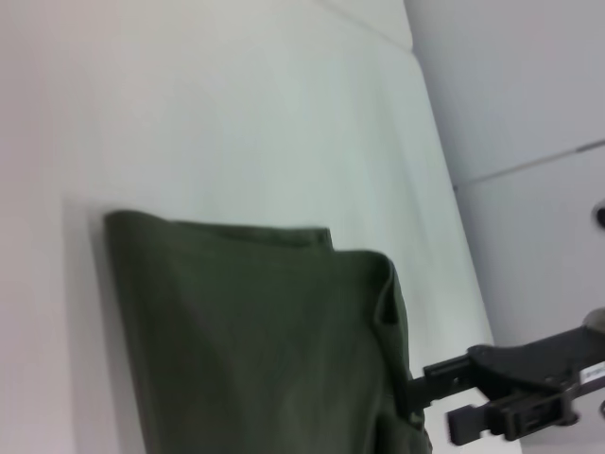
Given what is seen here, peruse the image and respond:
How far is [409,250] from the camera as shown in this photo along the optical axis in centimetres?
63.1

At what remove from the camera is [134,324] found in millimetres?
286

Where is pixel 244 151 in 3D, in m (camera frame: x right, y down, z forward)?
(-0.038, -0.058, 0.421)

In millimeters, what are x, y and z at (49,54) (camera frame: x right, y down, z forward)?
(-127, -91, 300)

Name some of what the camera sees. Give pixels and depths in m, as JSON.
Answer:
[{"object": "shirt", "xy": [256, 331], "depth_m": 0.344}]

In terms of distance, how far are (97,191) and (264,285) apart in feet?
0.392

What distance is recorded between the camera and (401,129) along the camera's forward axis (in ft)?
2.298

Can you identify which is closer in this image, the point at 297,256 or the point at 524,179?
the point at 297,256

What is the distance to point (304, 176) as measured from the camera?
1.587ft

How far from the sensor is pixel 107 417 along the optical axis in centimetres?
27.5

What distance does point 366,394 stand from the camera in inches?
16.60

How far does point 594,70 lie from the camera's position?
2.396ft

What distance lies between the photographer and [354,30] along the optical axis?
65.5cm

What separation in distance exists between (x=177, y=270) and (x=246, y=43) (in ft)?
0.767

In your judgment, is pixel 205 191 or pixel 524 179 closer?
pixel 205 191

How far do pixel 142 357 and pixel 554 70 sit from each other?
679mm

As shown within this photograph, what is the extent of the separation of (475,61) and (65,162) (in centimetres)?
66.0

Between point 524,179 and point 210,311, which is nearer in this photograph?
point 210,311
